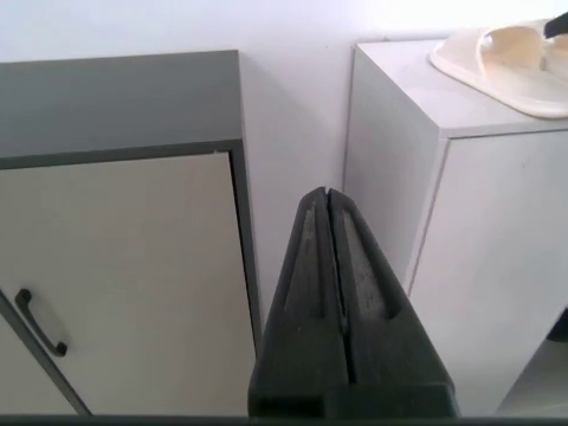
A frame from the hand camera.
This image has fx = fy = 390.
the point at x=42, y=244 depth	34cm
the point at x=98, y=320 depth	41cm
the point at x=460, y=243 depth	39cm
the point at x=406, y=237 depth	41cm
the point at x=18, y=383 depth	48cm
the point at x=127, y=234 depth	34cm
